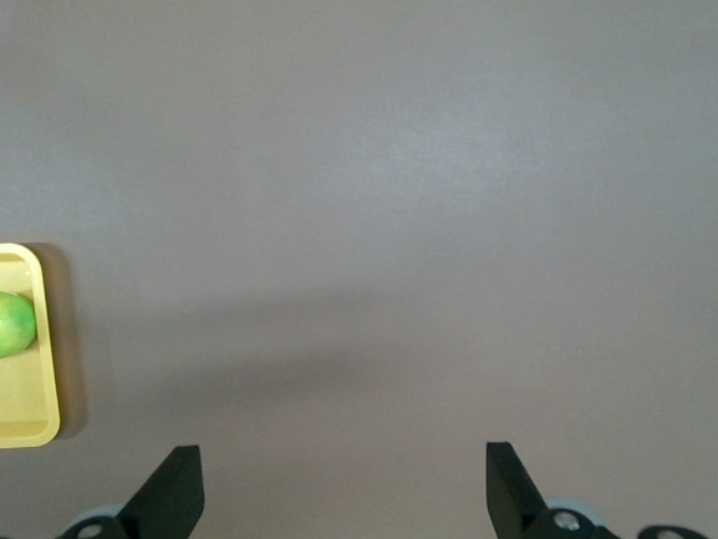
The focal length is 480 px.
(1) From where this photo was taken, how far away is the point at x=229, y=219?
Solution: Approximately 62.1 cm.
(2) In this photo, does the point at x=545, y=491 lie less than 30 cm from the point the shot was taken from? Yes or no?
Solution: no
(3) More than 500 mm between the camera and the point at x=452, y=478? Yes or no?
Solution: yes
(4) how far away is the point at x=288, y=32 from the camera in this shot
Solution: Roughly 59.4 cm from the viewpoint.
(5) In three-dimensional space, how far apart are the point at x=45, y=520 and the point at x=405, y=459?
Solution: I get 50.8 cm.
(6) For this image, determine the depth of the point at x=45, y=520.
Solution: It's about 67.5 cm away.
